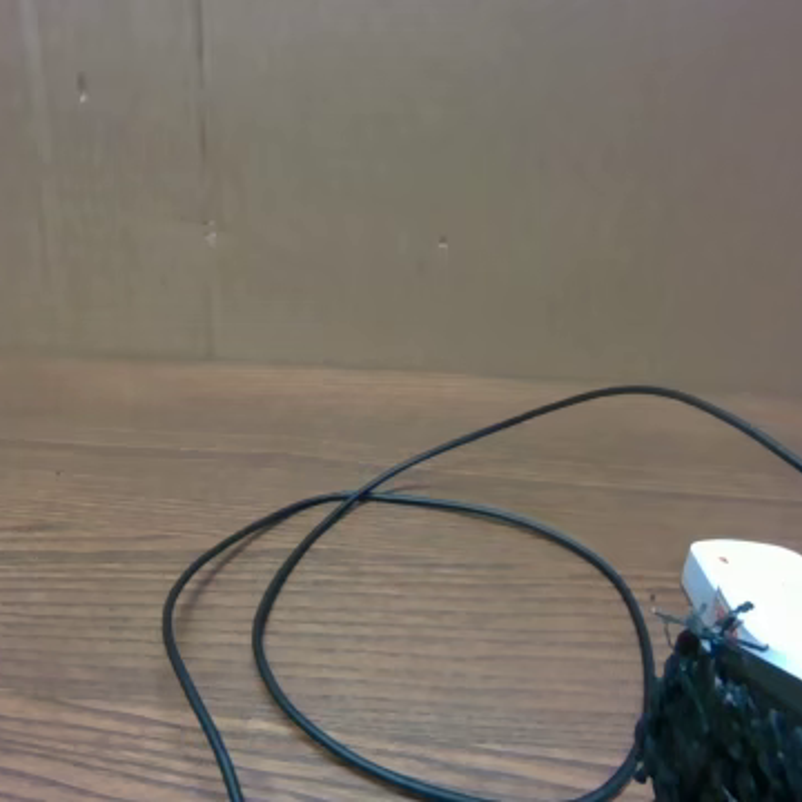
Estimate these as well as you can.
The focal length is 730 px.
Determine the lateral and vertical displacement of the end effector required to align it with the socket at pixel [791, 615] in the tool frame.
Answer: right by 0.189 m, down by 0.128 m
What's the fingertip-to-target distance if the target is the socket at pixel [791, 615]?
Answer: ~0.276 m
